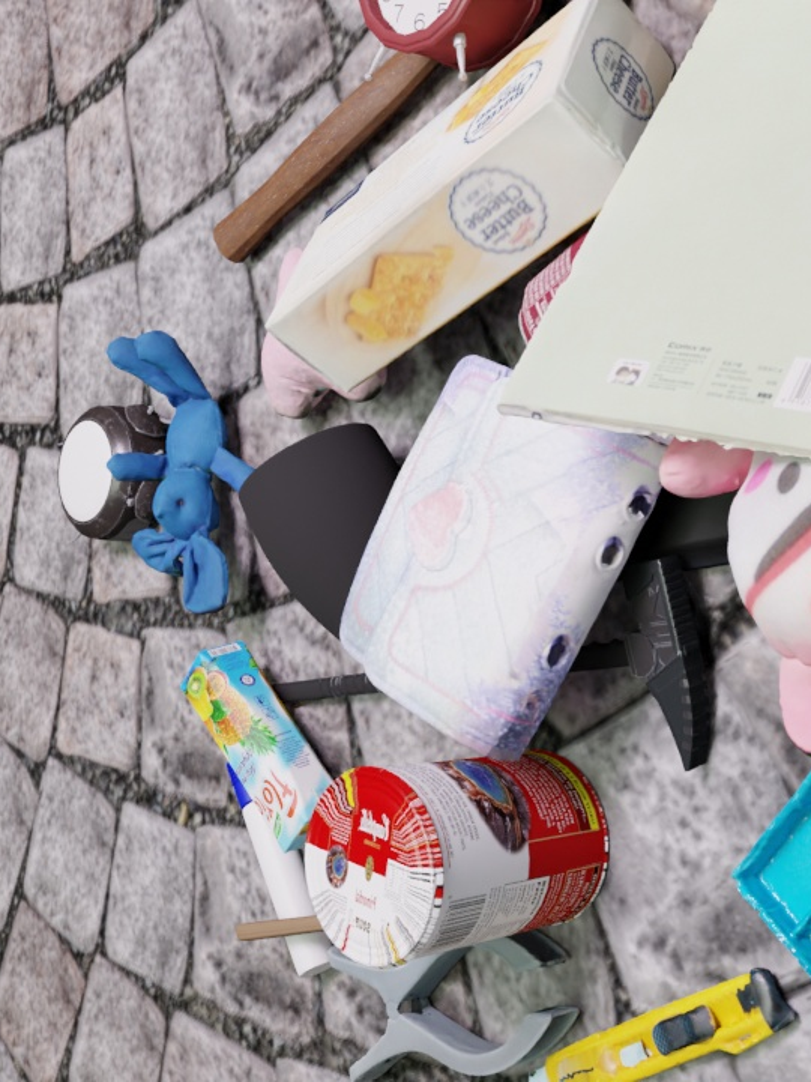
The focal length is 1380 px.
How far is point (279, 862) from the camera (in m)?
0.792
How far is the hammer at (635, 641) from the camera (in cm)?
71.7
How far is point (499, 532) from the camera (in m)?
0.596
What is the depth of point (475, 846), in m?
0.597
